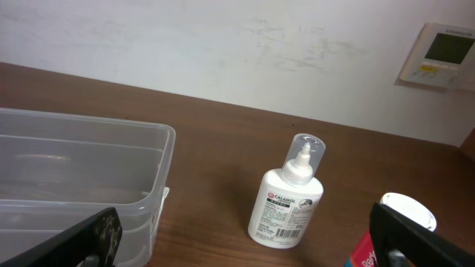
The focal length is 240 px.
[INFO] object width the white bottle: 0.062 m
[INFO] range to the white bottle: 0.239 m
